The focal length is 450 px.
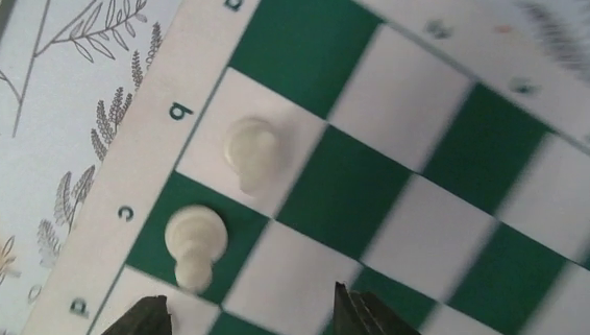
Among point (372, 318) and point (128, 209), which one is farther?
point (128, 209)

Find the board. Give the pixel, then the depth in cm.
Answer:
(435, 220), 16.4 cm

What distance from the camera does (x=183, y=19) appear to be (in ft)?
0.432

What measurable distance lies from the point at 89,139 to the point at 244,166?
50 mm

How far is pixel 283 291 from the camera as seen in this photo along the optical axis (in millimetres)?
159

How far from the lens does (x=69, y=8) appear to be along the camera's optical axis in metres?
0.125

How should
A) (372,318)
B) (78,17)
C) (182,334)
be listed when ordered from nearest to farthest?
(372,318) → (78,17) → (182,334)

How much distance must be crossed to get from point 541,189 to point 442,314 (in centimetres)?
5.8

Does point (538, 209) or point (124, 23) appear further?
point (538, 209)

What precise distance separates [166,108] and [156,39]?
0.021m

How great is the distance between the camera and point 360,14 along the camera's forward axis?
0.142m

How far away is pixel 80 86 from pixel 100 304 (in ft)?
0.240

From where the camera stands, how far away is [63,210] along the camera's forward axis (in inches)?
5.45

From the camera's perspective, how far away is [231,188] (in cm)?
14.7

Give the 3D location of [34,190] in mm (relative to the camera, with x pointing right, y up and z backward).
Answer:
(-83, -7, -135)

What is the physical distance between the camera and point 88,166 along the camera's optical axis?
0.449 ft

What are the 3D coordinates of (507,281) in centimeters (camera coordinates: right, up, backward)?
(7.9, -4.3, -17.6)

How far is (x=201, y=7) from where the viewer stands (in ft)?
0.433
